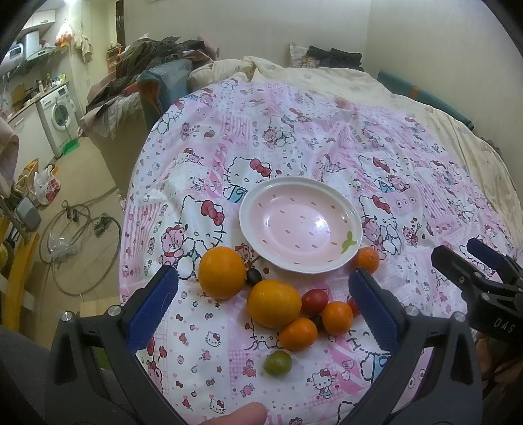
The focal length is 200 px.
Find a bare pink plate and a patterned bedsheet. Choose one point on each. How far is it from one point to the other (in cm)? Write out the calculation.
Bare pink plate: at (298, 223), depth ≈ 33.0 cm
Patterned bedsheet: at (233, 135), depth ≈ 46.8 cm
Offset in the image plane ≈ 24.4 cm
Depth offset = 46.8 - 33.0 = 13.8 cm
Straight-line distance = √(offset in the image plane² + depth offset²) = √(24.4² + 13.8²) = 28.0 cm
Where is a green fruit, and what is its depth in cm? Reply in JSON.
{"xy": [278, 363], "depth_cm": 16.2}
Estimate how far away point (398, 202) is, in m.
0.37
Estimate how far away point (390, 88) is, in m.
1.05
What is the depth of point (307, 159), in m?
0.44
